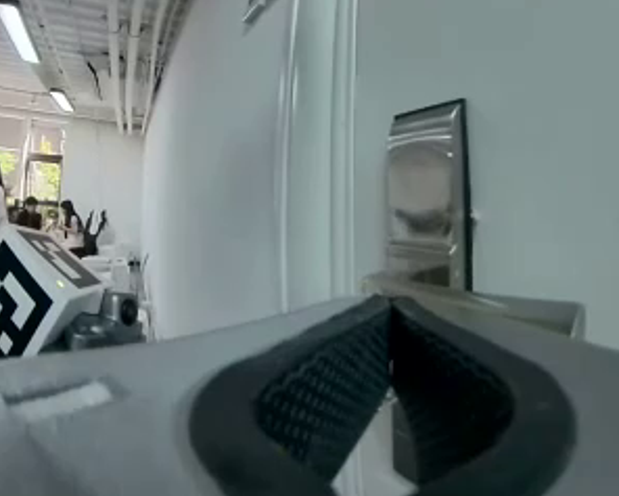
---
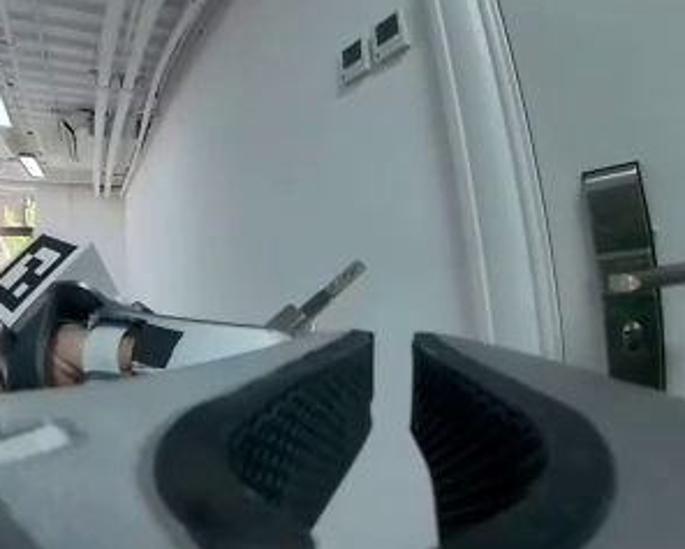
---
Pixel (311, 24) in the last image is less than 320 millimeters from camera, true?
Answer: Nope.
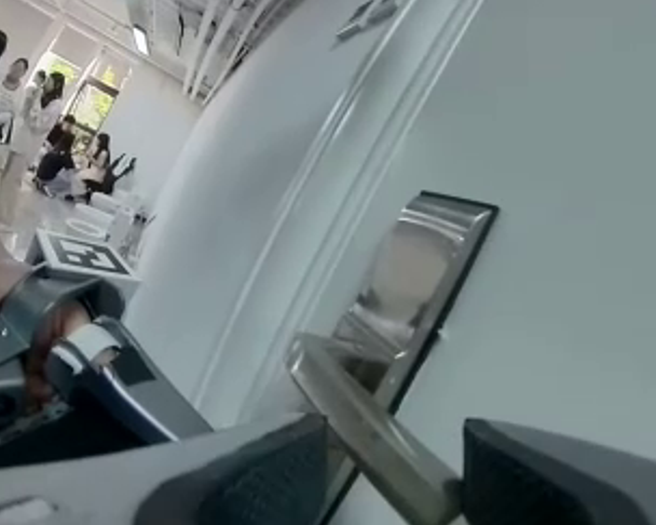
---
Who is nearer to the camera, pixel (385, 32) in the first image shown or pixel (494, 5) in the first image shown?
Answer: Pixel (494, 5) in the first image shown.
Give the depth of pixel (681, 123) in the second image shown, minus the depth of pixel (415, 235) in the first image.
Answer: 38 millimeters.
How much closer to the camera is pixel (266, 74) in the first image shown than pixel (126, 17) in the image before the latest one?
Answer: 877 millimeters.
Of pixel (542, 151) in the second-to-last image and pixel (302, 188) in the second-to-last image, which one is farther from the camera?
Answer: Pixel (302, 188) in the second-to-last image.
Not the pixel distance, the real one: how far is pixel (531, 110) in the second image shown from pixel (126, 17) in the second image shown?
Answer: 1931 millimeters.
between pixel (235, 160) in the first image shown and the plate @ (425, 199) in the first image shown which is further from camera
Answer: Pixel (235, 160) in the first image shown.
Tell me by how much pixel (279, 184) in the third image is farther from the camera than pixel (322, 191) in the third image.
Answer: 169 millimeters.
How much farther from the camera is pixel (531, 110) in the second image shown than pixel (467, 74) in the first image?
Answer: 224 millimeters.
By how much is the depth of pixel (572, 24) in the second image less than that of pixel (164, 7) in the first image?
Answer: 1212 millimeters.
